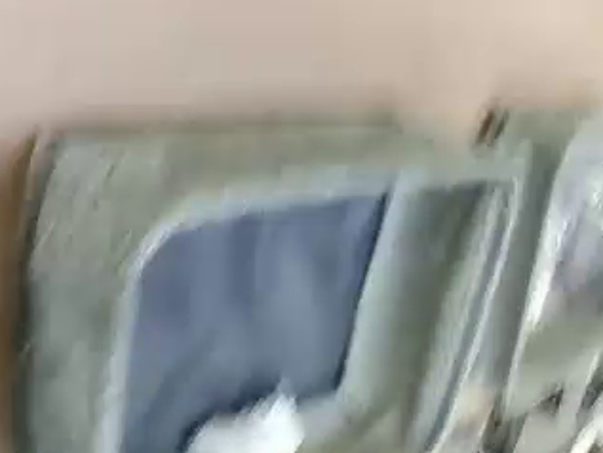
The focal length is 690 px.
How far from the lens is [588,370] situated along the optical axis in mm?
1745

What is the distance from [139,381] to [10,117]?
0.152m

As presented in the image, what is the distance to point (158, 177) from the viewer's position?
0.230 m

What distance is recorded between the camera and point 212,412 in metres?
0.385

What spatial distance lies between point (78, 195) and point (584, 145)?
0.396 meters

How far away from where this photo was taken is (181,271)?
0.329 meters

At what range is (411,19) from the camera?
40.5 centimetres

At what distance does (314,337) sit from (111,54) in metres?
0.231

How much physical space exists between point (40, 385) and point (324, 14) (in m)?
0.230

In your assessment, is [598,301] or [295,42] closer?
[295,42]

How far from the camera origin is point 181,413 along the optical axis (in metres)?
0.366

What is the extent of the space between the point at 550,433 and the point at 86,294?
188.8 cm

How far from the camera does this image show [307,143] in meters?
0.308

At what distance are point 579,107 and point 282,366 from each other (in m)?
0.416

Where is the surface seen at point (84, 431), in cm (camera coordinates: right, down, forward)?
(-7.6, 7.1, 22.6)

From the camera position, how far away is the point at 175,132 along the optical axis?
0.304 meters

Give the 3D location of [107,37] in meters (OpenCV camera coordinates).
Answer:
(-0.077, -0.078, 0.266)

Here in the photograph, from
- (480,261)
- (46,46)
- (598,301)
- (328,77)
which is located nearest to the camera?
(46,46)

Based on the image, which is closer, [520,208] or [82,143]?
[82,143]

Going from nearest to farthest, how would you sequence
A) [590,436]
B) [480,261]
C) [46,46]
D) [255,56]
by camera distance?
[46,46]
[255,56]
[480,261]
[590,436]

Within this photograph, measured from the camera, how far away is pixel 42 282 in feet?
0.769

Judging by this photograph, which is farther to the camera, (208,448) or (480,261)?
(480,261)

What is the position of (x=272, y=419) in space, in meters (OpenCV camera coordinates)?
(-0.015, 0.111, 0.388)
